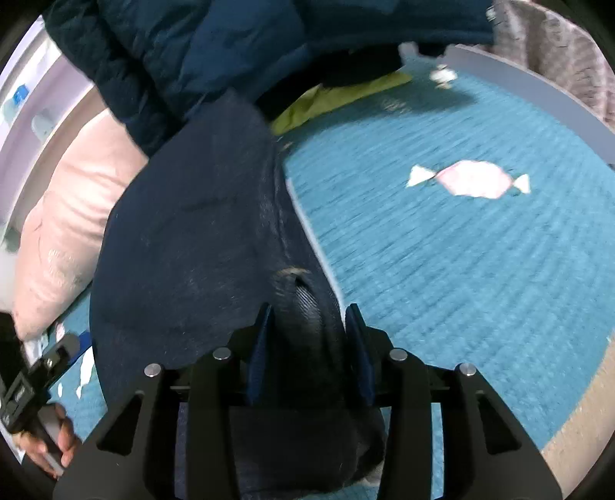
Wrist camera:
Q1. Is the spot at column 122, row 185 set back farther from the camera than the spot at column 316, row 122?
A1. No

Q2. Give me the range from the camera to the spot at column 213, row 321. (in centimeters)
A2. Estimated at 14.1 cm.

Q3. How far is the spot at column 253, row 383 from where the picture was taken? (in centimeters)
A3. The camera is 6.7 cm from the spot at column 253, row 383.

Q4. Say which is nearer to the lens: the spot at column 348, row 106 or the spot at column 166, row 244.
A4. the spot at column 166, row 244

